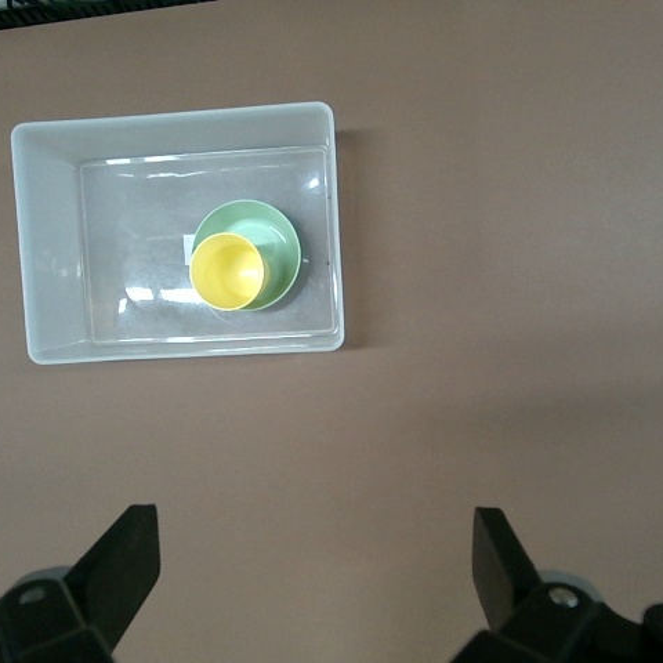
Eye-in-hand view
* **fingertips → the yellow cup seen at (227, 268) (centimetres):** 41.1
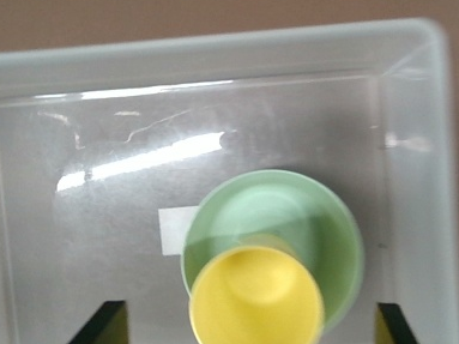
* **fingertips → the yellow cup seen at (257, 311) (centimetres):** 17.5
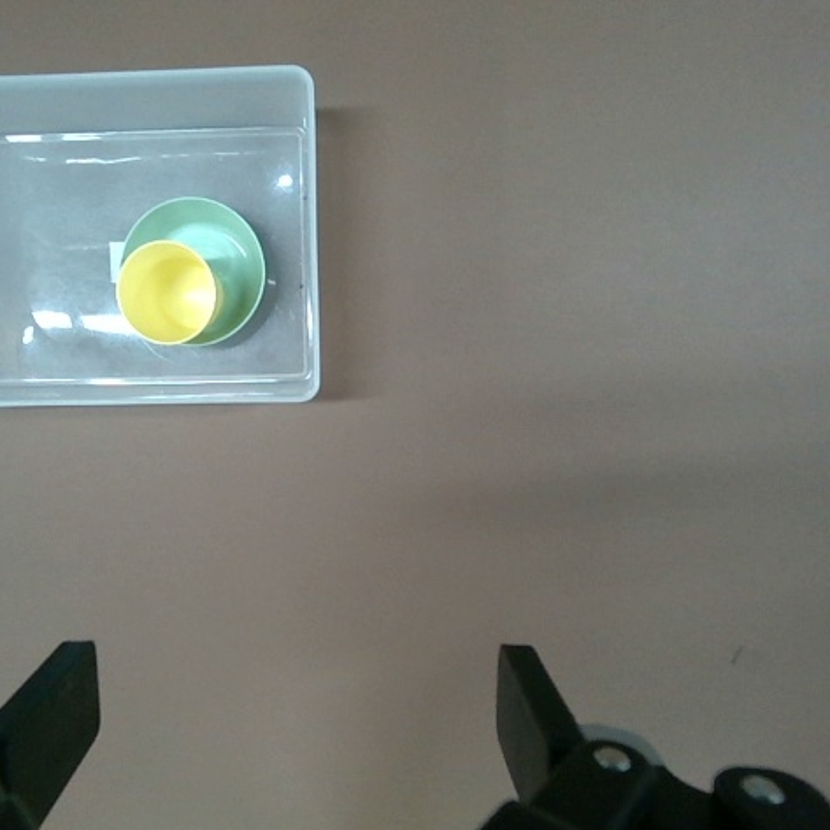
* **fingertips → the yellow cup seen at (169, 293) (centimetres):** 40.5
